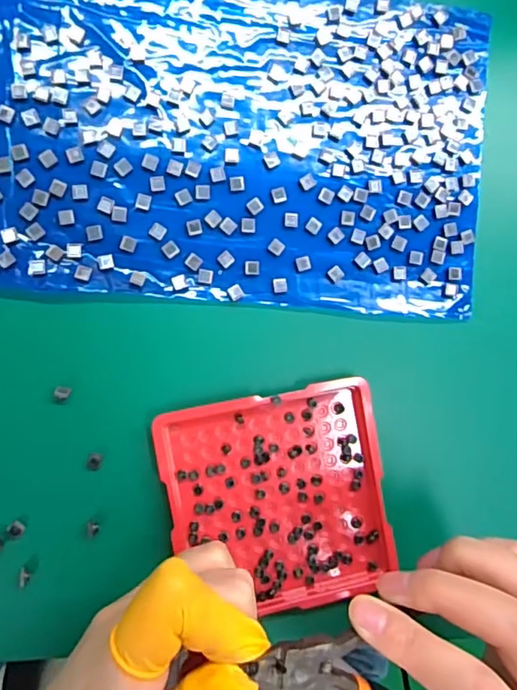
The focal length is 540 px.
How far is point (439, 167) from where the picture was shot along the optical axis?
0.863 feet

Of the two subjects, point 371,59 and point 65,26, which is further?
point 371,59

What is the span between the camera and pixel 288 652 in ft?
0.56

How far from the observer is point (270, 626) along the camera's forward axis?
0.795ft

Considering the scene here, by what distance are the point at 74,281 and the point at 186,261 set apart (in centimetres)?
4.9

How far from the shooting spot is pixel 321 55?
25.3 cm

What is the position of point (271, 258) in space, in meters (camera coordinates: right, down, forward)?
(0.006, -0.040, 0.250)

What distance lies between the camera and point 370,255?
258 millimetres

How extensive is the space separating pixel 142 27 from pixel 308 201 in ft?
0.35

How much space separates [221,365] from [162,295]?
4.2 cm

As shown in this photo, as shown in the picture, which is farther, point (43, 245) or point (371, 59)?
point (371, 59)

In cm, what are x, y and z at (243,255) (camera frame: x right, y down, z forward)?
(-0.7, -4.1, 24.8)

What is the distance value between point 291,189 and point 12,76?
0.13 metres

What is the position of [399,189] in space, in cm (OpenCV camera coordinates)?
(6.7, -7.5, 25.9)

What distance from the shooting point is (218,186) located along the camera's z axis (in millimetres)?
246

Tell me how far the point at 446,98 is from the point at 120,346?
0.643 ft

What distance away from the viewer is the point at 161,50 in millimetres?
243

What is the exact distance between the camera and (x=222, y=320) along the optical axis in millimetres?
248

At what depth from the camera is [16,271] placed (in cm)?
23.2

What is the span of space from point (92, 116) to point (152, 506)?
0.569 feet

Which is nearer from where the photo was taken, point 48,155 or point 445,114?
point 48,155
